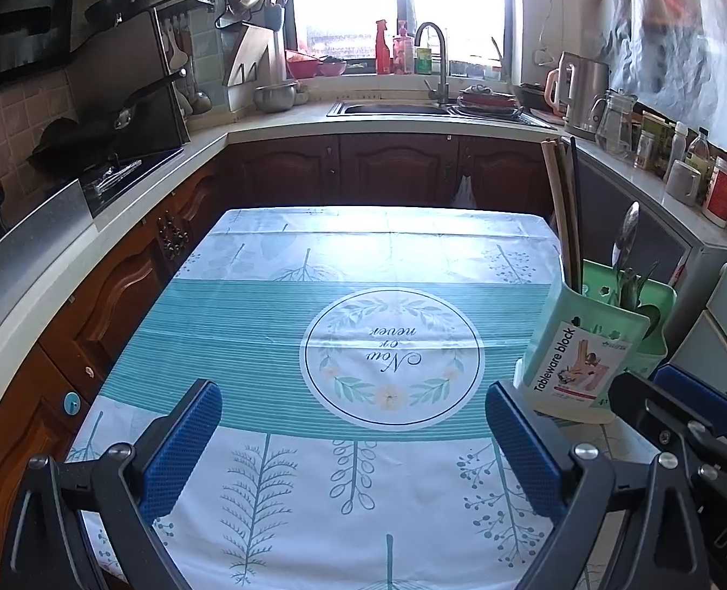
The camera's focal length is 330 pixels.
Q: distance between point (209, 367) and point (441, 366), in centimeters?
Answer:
About 25.9 centimeters.
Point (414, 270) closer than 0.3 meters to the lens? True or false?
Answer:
false
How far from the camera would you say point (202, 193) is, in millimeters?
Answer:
Estimated at 793 millimeters.
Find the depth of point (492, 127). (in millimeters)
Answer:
The depth is 868 millimeters.
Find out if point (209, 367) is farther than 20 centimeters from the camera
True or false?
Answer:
true
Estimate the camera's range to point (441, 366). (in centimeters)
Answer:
Around 34.7 centimeters.
